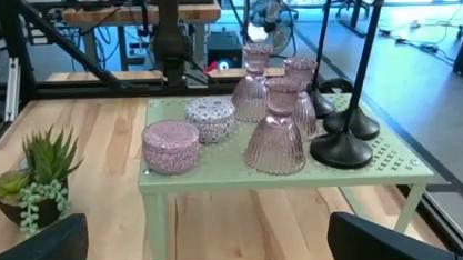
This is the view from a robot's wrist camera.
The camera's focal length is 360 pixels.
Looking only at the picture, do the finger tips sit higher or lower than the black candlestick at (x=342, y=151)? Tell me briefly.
In the picture, the finger tips appear lower than the black candlestick at (x=342, y=151).

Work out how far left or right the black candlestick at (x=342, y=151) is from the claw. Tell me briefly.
Probably 16.6cm to the right.

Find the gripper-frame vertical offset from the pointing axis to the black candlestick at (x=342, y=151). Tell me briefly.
It's 6.2cm down in the gripper's frame.

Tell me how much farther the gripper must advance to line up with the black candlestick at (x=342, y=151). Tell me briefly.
Around 28.6cm to go.

